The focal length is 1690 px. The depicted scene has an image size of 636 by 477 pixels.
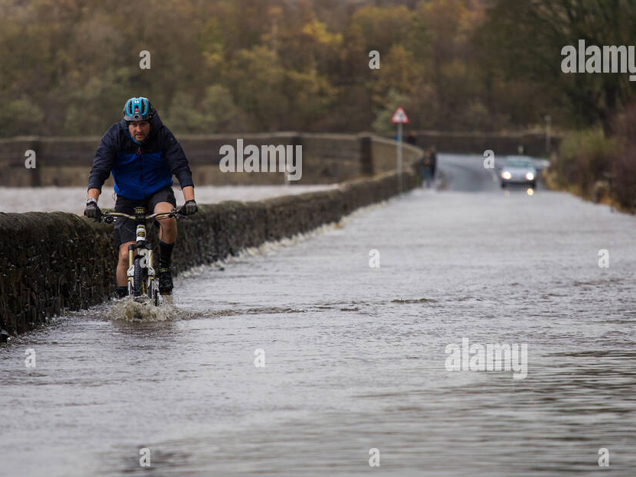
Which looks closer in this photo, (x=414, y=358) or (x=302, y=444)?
(x=302, y=444)

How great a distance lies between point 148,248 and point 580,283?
6.86 m

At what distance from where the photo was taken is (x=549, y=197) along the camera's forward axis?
219ft

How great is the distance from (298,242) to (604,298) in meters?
14.8

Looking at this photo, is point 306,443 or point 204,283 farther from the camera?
point 204,283

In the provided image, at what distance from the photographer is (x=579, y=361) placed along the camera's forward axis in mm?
12009

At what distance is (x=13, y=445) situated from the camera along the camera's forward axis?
8334 millimetres

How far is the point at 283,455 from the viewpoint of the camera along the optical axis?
26.3 feet

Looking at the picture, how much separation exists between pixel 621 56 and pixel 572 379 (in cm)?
5819

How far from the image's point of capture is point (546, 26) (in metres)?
70.8

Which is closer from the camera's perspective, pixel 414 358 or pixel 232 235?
pixel 414 358

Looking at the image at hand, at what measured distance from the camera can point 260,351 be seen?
41.4 feet

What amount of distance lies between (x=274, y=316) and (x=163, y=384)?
5.06 metres

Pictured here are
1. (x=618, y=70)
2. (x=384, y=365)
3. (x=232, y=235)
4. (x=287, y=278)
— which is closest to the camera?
(x=384, y=365)

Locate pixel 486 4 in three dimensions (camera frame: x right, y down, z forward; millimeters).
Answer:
(7819, -10835, 78686)

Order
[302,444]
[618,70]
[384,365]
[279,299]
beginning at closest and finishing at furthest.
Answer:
[302,444]
[384,365]
[279,299]
[618,70]

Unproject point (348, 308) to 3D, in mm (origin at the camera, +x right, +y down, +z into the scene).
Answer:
(304, 687, 16699)

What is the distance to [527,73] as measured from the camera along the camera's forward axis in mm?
72188

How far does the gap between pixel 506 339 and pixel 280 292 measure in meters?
5.75

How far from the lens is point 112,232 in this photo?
18.1 meters

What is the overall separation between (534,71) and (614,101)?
147 inches

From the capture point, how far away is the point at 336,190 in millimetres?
43243

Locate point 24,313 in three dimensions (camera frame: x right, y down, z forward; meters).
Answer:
(-2.45, 0.63, 14.09)
